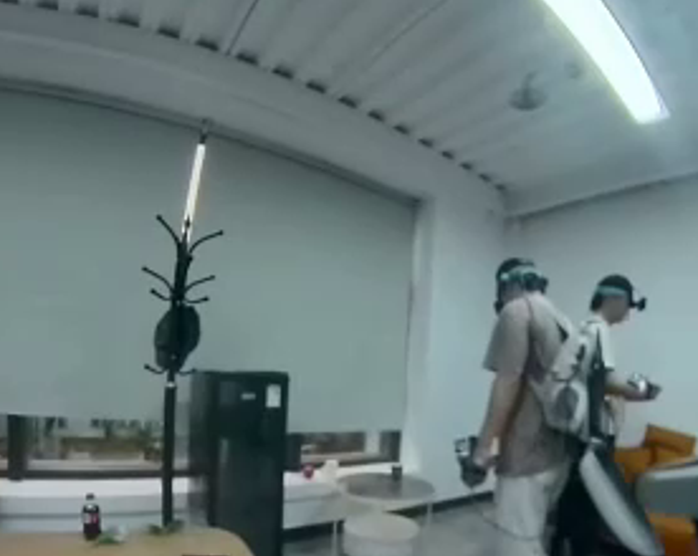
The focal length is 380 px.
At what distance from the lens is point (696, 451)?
1792 millimetres

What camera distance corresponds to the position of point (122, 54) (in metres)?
1.777

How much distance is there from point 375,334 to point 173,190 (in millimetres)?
1588

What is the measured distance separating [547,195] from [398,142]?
133.6cm

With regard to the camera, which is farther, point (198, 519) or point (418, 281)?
point (418, 281)

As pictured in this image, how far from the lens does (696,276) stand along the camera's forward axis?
6.849ft

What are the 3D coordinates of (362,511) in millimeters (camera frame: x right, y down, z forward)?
(88, 1503, 2155)

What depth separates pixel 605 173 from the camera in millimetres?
2602

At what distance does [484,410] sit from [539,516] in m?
1.855

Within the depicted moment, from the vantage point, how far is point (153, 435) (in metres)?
1.897

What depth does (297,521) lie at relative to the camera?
1.916 metres

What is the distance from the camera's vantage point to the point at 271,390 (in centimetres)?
163.3

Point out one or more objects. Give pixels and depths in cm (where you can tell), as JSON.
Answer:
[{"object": "black cabinet", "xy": [241, 471], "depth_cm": 146.8}, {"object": "coat stand", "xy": [173, 430]}]

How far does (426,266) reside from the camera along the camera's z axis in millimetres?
2871

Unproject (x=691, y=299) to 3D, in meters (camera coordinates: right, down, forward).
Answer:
(2.307, 0.022, 2.085)

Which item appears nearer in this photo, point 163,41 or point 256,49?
point 163,41

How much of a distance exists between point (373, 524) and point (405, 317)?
1515 mm

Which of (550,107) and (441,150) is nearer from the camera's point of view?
(550,107)
